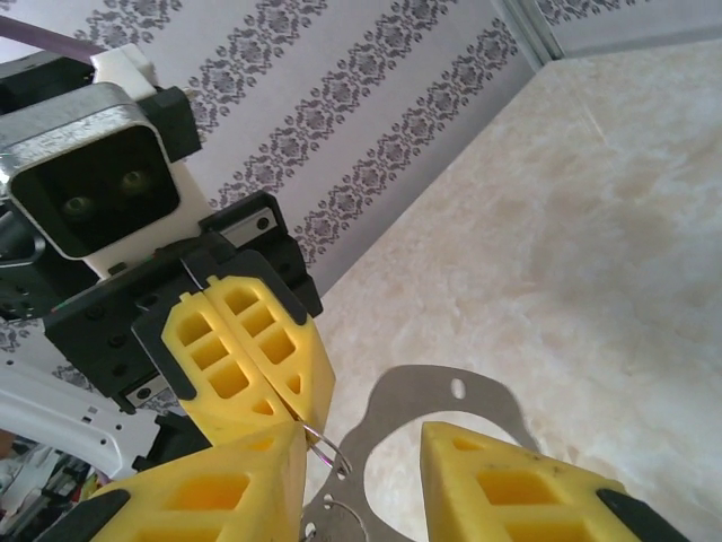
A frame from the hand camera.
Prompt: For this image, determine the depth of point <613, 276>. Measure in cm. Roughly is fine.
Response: 38

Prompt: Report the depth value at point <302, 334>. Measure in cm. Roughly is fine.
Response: 15

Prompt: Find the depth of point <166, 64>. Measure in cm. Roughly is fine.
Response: 63

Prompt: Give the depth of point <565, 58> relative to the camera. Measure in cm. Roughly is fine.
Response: 74

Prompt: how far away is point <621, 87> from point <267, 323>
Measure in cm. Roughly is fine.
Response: 58

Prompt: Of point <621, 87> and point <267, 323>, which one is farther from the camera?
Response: point <621, 87>

